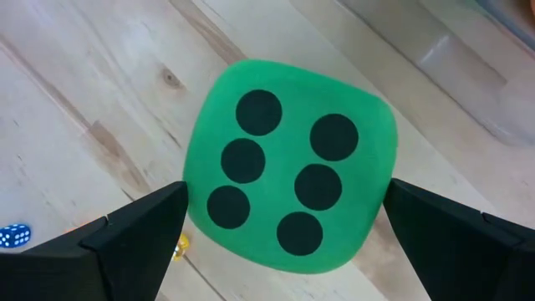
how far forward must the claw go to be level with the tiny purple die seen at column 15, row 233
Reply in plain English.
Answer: Around 72 mm forward.
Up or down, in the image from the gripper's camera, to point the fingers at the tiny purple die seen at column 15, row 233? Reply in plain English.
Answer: Should be down.
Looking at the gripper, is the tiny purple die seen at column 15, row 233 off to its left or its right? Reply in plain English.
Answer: Going by the photo, left.
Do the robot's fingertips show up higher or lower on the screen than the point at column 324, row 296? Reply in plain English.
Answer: The robot's fingertips are higher in the picture.
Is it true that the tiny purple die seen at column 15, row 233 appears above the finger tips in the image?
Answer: No.
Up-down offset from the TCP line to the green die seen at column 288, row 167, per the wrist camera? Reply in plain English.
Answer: About 14 mm up.
